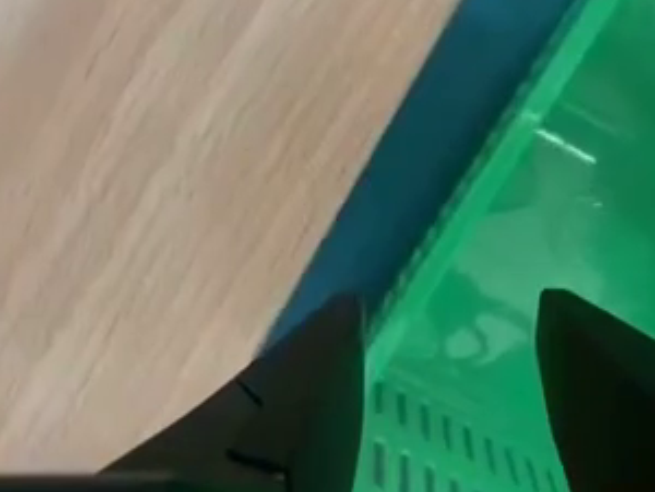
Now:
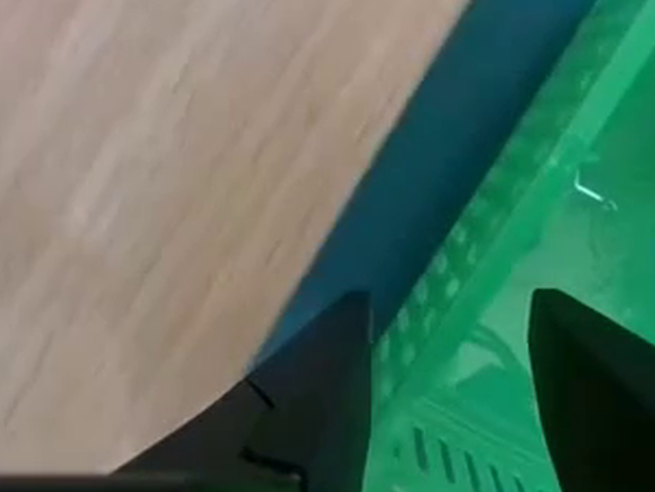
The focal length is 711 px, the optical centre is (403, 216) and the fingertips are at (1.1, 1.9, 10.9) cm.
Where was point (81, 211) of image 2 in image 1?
[136, 230]
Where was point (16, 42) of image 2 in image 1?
[86, 109]
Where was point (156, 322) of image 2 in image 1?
[190, 314]
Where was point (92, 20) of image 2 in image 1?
[142, 88]
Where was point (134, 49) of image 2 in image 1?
[174, 107]
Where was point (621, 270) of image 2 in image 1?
[579, 266]
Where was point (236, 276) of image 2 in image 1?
[250, 278]
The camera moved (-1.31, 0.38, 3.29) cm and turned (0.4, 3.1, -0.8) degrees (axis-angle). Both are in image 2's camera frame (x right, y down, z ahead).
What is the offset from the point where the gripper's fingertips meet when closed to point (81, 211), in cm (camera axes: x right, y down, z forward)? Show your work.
Same point in image 1: (136, 230)
Lens distortion: small
With the camera's turn undone = (136, 230) rotated by (-0.4, -3.1, 0.8) degrees = (91, 231)
Parallax in y = 231 − 211 = 20 px
Pixels from centre = 231 − 216 = 15 px
Depth = (focal length × move down − pixels from centre × move ahead) / parallax = (711 × 0.38 − 15 × 3.29) / 20 = (270.18 − 49.35) / 20 = 220.83 / 20 = 11.0 cm
Right of the camera = (x − centre x) × depth / focal length = (81 − 403) × 11.0 / 711 = -5.0 cm
Down from the camera = (y − centre y) × depth / focal length = (211 − 216) × 11.0 / 711 = -0.1 cm
Offset = (right, down, depth) − fingertips = (-5.0, -0.1, 11.0) − (1.1, 1.9, 10.9) = (-6.1, -2.0, 0.1) cm
Between the fingers? no
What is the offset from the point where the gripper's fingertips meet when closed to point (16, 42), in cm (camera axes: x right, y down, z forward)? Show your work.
Same point in image 1: (86, 109)
Lens distortion: small
With the camera's turn undone = (86, 109) rotated by (-0.4, -3.1, 0.8) degrees = (41, 107)
Parallax in y = 107 − 42 = 65 px
Pixels from centre = 107 − 216 = -109 px
Depth = (focal length × move down − pixels from centre × move ahead) / parallax = (711 × 0.38 − (-109) × 3.29) / 65 = (270.18 − (-358.61)) / 65 = 628.79 / 65 = 9.7 cm
Right of the camera = (x − centre x) × depth / focal length = (16 − 403) × 9.7 / 711 = -5.3 cm
Down from the camera = (y − centre y) × depth / focal length = (42 − 216) × 9.7 / 711 = -2.4 cm
Offset = (right, down, depth) − fingertips = (-5.3, -2.4, 9.7) − (1.1, 1.9, 10.9) = (-6.4, -4.3, -1.2) cm
Between the fingers? no
